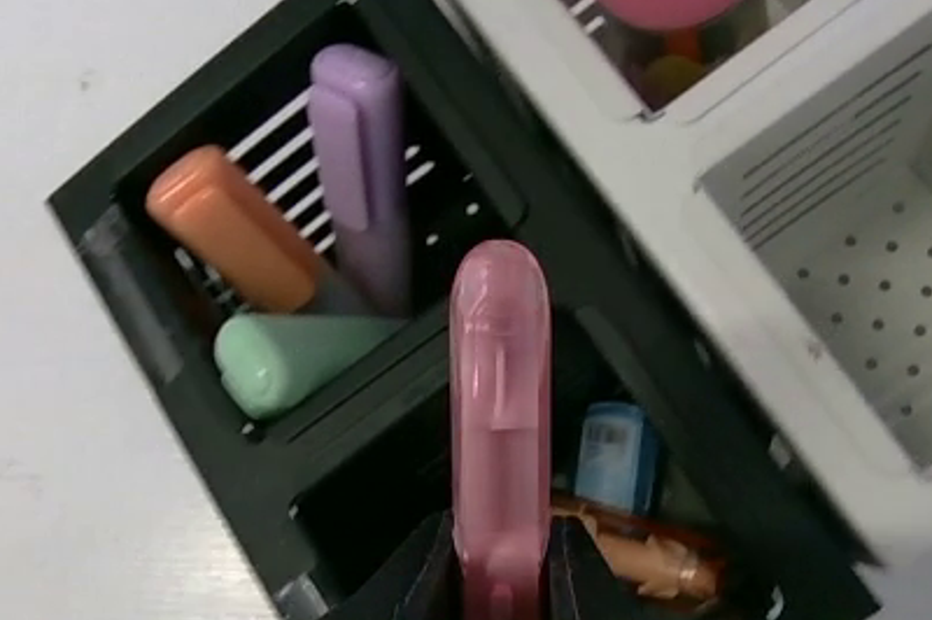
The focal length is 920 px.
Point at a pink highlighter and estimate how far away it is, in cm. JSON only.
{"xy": [502, 299], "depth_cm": 11.6}
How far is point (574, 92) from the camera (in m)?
0.197
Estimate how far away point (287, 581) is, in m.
0.198
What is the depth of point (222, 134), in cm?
22.7
